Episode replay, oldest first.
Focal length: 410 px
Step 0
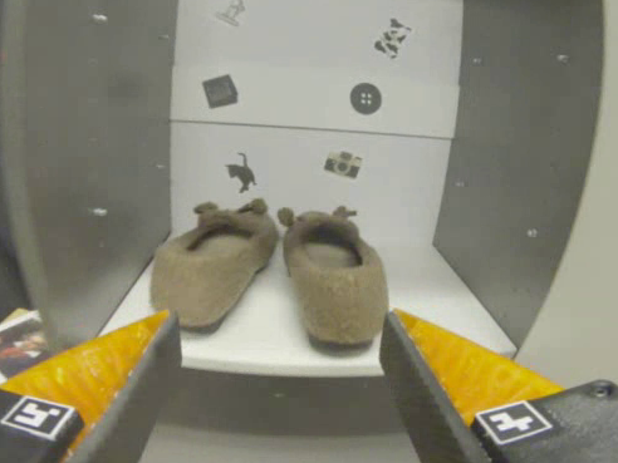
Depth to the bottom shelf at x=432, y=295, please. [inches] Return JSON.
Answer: {"value_in": 15.7}
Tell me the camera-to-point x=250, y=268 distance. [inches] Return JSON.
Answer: {"value_in": 13.4}
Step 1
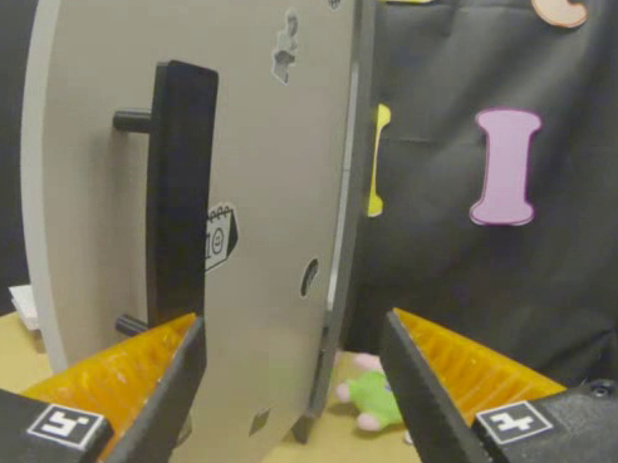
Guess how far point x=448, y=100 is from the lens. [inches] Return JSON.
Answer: {"value_in": 34.5}
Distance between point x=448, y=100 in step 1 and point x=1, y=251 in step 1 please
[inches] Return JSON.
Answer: {"value_in": 55.1}
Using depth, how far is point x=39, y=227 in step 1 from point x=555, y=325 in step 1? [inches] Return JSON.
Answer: {"value_in": 45.5}
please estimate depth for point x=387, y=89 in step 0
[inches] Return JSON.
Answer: {"value_in": 17.0}
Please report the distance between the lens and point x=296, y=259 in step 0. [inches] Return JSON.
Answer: {"value_in": 12.3}
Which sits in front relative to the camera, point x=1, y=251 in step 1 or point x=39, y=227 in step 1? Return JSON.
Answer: {"value": "point x=39, y=227 in step 1"}
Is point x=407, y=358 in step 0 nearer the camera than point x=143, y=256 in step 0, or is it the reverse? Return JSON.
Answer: {"value": "point x=407, y=358 in step 0"}
